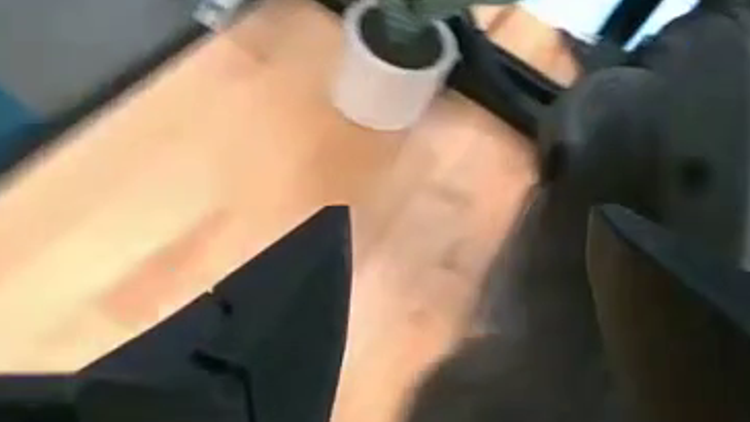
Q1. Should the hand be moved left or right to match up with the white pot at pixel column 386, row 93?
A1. left

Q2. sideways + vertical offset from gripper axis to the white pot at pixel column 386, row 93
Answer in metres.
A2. left 0.038 metres / down 0.117 metres

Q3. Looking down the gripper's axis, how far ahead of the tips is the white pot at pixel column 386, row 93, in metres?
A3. around 0.420 metres

